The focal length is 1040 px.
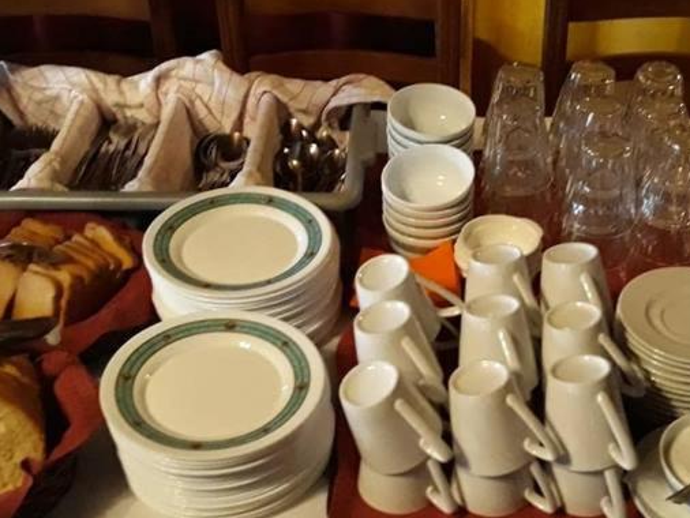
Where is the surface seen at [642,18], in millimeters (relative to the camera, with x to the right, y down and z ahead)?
(411, -333, 1421)

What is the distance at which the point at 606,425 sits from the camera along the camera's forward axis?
71 cm

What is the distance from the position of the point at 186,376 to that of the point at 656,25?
106 cm

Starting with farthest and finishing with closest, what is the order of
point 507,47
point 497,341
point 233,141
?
point 507,47, point 233,141, point 497,341

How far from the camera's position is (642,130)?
103 cm

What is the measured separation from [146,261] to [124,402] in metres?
0.15

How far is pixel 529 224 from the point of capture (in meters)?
0.95

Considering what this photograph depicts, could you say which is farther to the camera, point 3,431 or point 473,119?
point 473,119

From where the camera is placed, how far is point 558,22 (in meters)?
1.32

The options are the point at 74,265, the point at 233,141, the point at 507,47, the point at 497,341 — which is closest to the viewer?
the point at 497,341

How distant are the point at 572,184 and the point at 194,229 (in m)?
0.36

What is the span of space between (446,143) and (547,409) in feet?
1.25

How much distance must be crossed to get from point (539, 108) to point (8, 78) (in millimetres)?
616

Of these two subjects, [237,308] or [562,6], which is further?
[562,6]

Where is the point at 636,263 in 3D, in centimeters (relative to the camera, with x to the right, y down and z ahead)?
(28, 0, 98)

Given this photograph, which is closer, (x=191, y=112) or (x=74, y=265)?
(x=74, y=265)

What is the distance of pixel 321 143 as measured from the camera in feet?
3.86

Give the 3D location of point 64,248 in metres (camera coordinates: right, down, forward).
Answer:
(-0.25, -0.01, 0.96)

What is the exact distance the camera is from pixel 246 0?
136 centimetres

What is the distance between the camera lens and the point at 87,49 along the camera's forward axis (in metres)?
1.62

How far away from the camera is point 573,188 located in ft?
3.27

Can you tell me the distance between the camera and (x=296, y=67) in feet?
4.67

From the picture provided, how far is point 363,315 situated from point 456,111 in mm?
375
